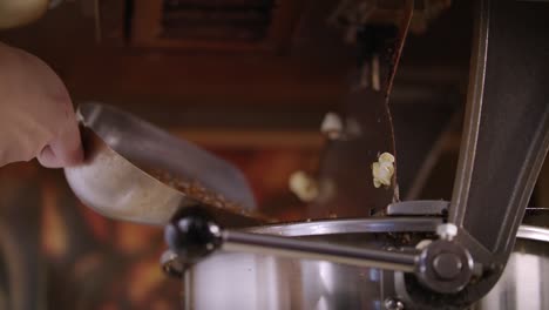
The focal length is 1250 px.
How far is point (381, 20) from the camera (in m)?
1.120
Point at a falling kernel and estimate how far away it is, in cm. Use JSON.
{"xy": [383, 170], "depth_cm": 94.7}
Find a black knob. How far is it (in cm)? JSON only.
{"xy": [192, 234], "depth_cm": 77.3}
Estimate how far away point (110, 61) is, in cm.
127.4
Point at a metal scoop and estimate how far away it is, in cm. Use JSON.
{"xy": [135, 162], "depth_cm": 107.6}
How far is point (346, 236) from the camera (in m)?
0.864
